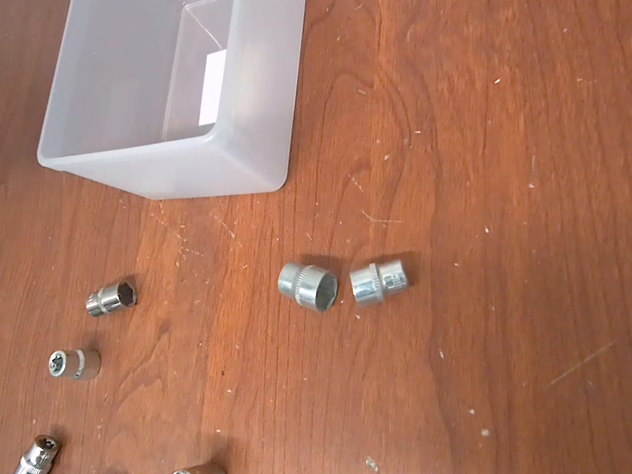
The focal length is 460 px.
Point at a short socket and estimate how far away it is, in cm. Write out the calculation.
Pixel: (307, 283)
Endpoints: (279, 276), (336, 295)
Span in pixels = sqrt((336 - 279)^2 + (295 - 276)^2) = 60 px
Real span ≈ 2.7 cm
Distance from the camera = focal length * real span / span in pixels = 460 * 2.7 / 60 = 20.7 cm
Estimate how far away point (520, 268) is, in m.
0.183
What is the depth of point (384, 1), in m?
0.239
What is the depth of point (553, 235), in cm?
18.0
